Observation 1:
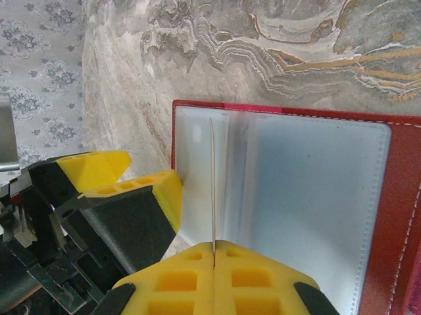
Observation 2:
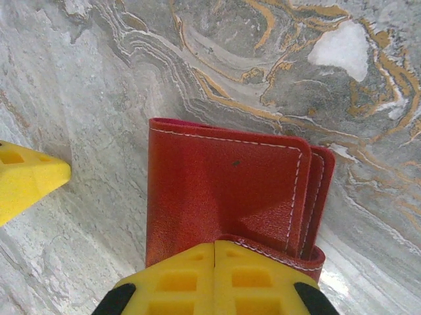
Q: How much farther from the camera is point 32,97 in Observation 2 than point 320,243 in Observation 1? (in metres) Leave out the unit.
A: 0.054
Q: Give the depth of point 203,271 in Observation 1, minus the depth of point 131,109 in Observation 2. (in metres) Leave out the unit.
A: -0.063
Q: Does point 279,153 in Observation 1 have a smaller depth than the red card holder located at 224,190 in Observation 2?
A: No.
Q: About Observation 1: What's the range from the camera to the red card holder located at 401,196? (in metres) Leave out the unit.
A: 0.082
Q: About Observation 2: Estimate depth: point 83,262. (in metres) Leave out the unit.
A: 0.171
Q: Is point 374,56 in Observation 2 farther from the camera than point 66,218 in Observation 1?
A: No.
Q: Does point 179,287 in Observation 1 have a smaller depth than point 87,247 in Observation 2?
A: Yes.
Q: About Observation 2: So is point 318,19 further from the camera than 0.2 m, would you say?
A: No.
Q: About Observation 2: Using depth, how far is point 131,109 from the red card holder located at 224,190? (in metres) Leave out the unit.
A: 0.069
